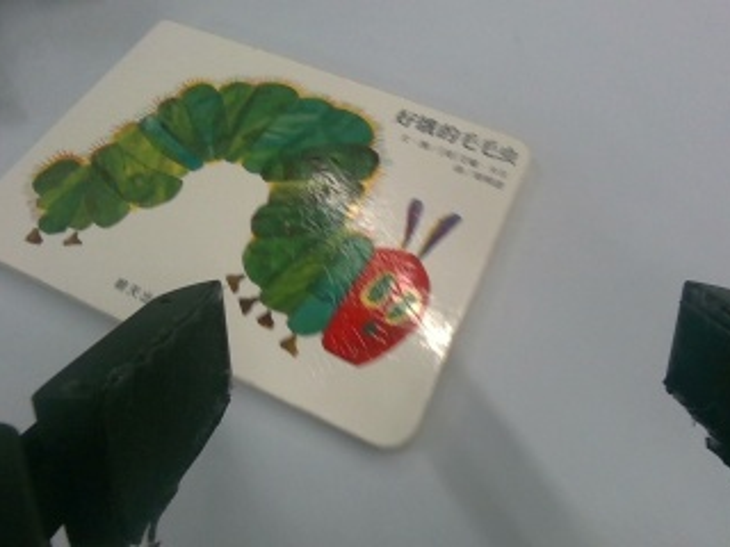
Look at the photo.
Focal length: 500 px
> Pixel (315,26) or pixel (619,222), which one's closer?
pixel (619,222)
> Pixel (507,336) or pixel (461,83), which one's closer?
pixel (507,336)
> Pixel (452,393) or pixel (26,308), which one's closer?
pixel (452,393)
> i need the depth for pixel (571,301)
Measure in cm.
17.1
